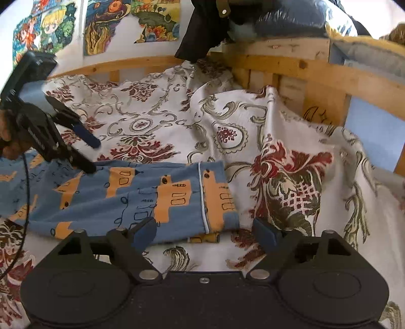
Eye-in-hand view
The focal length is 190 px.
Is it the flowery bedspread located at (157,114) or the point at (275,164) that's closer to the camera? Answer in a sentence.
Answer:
Between the point at (275,164) and the flowery bedspread located at (157,114), the nearer to the camera turns out to be the point at (275,164).
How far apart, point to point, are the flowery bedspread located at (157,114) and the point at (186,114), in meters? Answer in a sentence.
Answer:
The Euclidean distance from the flowery bedspread located at (157,114) to the point at (186,114) measures 0.092 m.
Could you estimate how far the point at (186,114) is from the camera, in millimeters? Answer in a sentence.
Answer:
In this image, the depth of the point at (186,114) is roughly 481 mm.
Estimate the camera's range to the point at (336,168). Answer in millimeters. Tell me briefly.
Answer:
The point at (336,168) is at a depth of 151 mm.
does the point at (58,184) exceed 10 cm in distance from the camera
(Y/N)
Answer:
Y
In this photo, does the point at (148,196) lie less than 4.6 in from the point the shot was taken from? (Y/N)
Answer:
N
